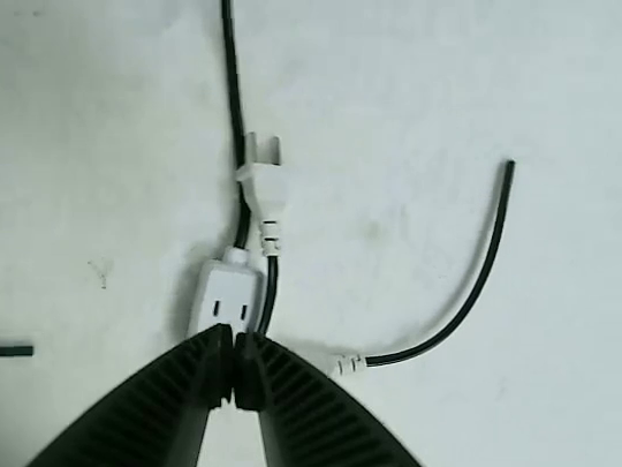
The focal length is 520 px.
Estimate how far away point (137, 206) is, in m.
0.240
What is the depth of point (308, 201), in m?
0.249
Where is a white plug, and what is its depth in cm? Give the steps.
Position in the image: (228, 288)
Opposite edges: (197, 289), (258, 300)
Span in the image = sqrt((258 - 197)^2 + (300 - 289)^2) = 62 px
Physical span ≈ 2.8 cm
Distance = focal length * physical span / span in the image = 520 * 2.8 / 62 = 23.5 cm
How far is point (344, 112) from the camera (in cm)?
24.4
